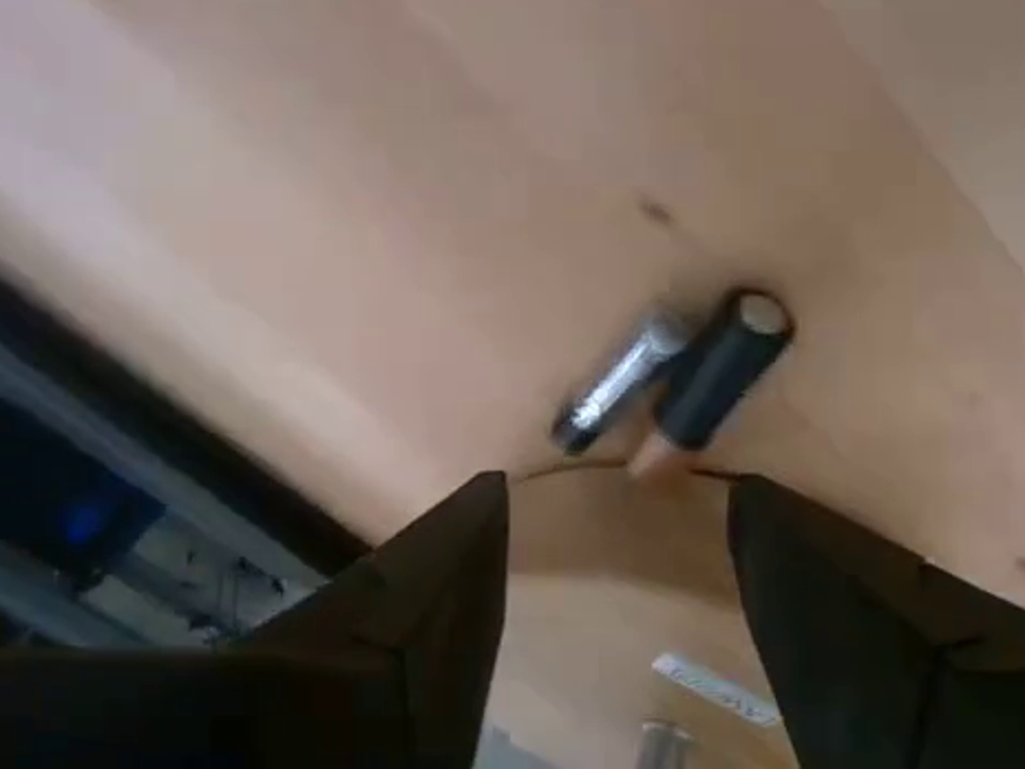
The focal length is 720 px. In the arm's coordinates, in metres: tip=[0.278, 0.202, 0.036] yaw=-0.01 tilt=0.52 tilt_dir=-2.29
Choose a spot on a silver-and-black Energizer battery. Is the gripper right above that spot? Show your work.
Silver-and-black Energizer battery: at (659, 339)
Where the gripper would land: (690, 360)
Gap right in the image ≈ -0.007 m
Gap up in the image ≈ 0.002 m
Image right, in the arm's axes = (cos(yaw), sin(yaw)) = (cos(-0.01), sin(-0.01)) = (1.000, -0.010)
Image up, in the arm's axes = (-sin(yaw), cos(yaw)) = (0.010, 1.000)
Move = gap right × image right + gap up × image up = -0.007 × (1.000, -0.010) + 0.002 × (0.010, 1.000) = (-0.007, 0.002) m
New position = tip + move = (0.278, 0.202) + (-0.007, 0.002) = (0.271, 0.204) m
Distance to move = √((-0.007)² + 0.002²) = 0.007 m
Lined up (within 0.02 m)? 0.007 < 0.02, so yes
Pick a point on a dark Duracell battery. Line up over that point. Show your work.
Dark Duracell battery: at (747, 334)
Where the gripper would land: (690, 360)
Gap right in the image ≈ 0.010 m
Gap up in the image ≈ 0.009 m
Image right, in the arm's axes = (cos(yaw), sin(yaw)) = (cos(-0.01), sin(-0.01)) = (1.000, -0.010)
Image up, in the arm's axes = (-sin(yaw), cos(yaw)) = (0.010, 1.000)
Move = gap right × image right + gap up × image up = 0.010 × (1.000, -0.010) + 0.009 × (0.010, 1.000) = (0.010, 0.009) m
New position = tip + move = (0.278, 0.202) + (0.010, 0.009) = (0.288, 0.211) m
Distance to move = √(0.010² + 0.009²) = 0.013 m
Lined up to begin with (within 0.02 m)? 0.013 < 0.02, so yes
